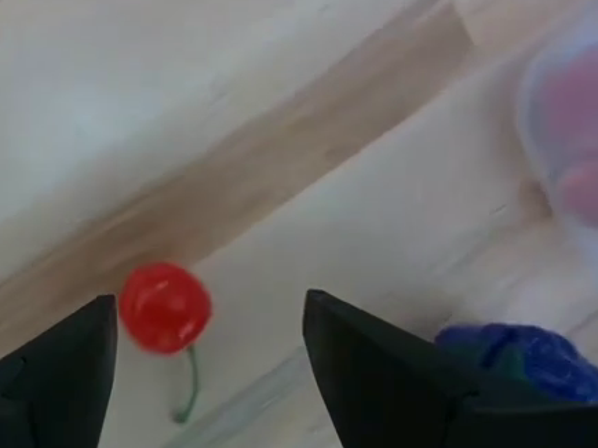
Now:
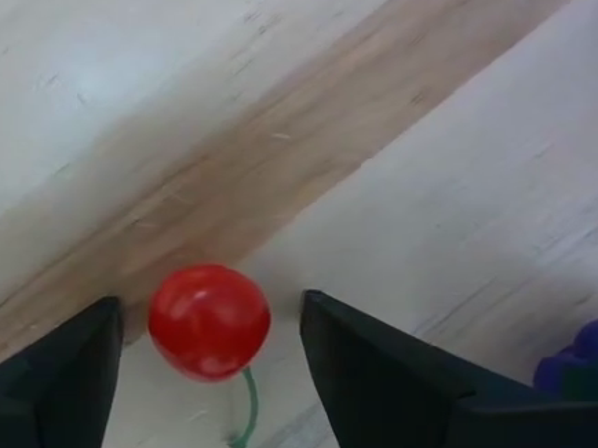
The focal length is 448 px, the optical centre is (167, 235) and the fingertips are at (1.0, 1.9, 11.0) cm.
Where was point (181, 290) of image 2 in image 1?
[143, 282]
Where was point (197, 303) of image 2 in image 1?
[156, 294]
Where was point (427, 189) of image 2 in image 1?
[339, 221]
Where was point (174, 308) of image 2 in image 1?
[138, 297]
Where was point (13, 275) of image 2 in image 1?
[11, 263]
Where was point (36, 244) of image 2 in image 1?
[33, 240]
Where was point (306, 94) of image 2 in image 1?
[252, 142]
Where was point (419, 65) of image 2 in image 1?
[333, 130]
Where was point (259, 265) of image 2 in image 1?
[210, 268]
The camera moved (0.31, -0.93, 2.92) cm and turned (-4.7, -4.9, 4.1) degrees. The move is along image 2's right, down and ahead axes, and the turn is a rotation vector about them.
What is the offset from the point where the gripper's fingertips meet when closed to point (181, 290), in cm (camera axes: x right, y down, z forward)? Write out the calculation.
Same point in image 1: (143, 282)
Lens distortion: small
Without the rotation = (143, 282) rotated by (4.7, 4.9, -4.1) degrees = (183, 245)
Disparity in y = 245 − 290 = -45 px
Pixels from centre = 245 − 235 = 10 px
Depth = (focal length × move down − pixels from centre × move ahead) ÷ disparity = (448 × (-0.93) − 10 × 2.92) ÷ (-45) = (-416.64 − 29.2) ÷ (-45) = -445.84 ÷ (-45) = 9.9 cm
Right of the camera = (x − centre x) × depth ÷ focal length = (181 − 167) × 9.9 ÷ 448 = 0.3 cm
Down from the camera = (y − centre y) × depth ÷ focal length = (290 − 235) × 9.9 ÷ 448 = 1.2 cm
Offset = (right, down, depth) − fingertips = (0.3, 1.2, 9.9) − (1.0, 1.9, 11.0) = (-0.7, -0.7, -1.1) cm
If I closed now, would that point be between the fingertips? maybe
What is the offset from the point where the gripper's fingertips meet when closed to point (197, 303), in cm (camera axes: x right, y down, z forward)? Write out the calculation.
Same point in image 1: (156, 294)
Lens distortion: small
Without the rotation = (156, 294) rotated by (4.7, 4.9, -4.1) degrees = (197, 256)
Disparity in y = 256 − 303 = -47 px
Pixels from centre = 256 − 235 = 21 px
Depth = (focal length × move down − pixels from centre × move ahead) ÷ disparity = (448 × (-0.93) − 21 × 2.92) ÷ (-47) = (-416.64 − 61.32) ÷ (-47) = -477.96 ÷ (-47) = 10.2 cm
Right of the camera = (x − centre x) × depth ÷ focal length = (197 − 167) × 10.2 ÷ 448 = 0.7 cm
Down from the camera = (y − centre y) × depth ÷ focal length = (303 − 235) × 10.2 ÷ 448 = 1.5 cm
Offset = (right, down, depth) − fingertips = (0.7, 1.5, 10.2) − (1.0, 1.9, 11.0) = (-0.3, -0.4, -0.8) cm
If I closed now, would that point be between the fingertips? yes
